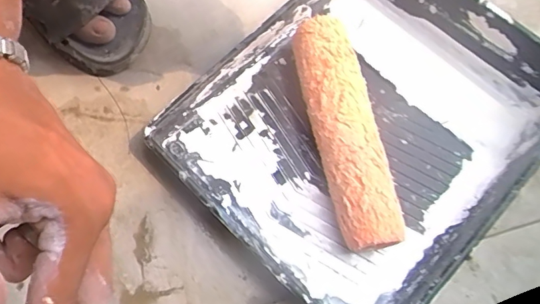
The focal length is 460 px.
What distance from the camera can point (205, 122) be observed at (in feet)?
1.516

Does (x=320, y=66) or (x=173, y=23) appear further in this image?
(x=173, y=23)

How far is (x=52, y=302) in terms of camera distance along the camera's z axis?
17.6 centimetres

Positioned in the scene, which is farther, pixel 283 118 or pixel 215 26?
pixel 215 26

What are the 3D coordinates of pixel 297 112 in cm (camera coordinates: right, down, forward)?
(2.7, -4.1, 48.6)

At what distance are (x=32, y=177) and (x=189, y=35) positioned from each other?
1.281 ft

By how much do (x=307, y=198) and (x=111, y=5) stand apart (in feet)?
0.979

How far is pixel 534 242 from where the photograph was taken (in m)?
0.515

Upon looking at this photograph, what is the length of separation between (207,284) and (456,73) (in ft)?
1.274

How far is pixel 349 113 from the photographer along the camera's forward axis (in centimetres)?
44.0

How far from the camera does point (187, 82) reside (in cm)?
49.8

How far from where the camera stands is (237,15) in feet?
1.799

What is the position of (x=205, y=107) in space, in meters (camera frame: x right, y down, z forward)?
(-0.067, -0.046, 0.466)

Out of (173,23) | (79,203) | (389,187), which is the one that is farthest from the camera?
(173,23)

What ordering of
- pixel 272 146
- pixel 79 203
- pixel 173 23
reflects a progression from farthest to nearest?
pixel 173 23
pixel 272 146
pixel 79 203

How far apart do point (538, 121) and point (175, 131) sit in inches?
15.89

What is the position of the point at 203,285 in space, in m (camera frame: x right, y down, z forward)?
(-0.062, 0.122, 0.422)

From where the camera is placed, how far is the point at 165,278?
16.43 inches

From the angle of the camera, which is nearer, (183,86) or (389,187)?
(389,187)

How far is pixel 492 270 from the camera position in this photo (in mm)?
493

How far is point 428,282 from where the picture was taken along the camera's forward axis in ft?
1.384

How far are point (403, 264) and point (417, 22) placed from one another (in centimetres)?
29.8

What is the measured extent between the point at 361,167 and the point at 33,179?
12.11 inches
